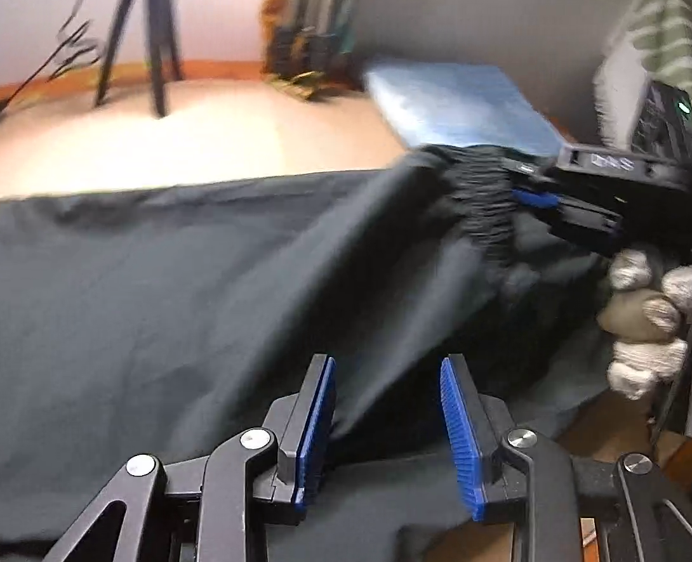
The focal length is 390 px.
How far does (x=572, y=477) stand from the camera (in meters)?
0.060

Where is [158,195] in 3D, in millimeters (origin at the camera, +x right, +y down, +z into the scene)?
(-136, -59, 251)

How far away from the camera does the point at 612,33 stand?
48.2 centimetres

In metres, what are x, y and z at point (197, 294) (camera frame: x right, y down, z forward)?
(-0.086, 0.009, 0.213)

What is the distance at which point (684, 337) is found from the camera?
0.146 meters

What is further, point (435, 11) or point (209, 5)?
point (435, 11)

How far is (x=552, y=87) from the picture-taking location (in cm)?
59.7

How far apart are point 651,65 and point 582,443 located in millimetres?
621

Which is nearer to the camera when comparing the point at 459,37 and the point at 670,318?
the point at 670,318

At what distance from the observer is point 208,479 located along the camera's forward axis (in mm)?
67

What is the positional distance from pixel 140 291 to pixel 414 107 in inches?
12.79

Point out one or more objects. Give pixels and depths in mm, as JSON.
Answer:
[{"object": "tan bed", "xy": [193, 147], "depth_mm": 297}, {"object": "blue folded cloth", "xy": [459, 106], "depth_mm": 406}]

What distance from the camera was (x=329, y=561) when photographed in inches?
5.32

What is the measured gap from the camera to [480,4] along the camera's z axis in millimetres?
436

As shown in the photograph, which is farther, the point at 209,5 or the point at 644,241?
the point at 209,5

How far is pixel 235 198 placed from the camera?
266 millimetres

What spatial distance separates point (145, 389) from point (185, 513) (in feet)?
0.410

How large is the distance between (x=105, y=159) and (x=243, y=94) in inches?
6.49
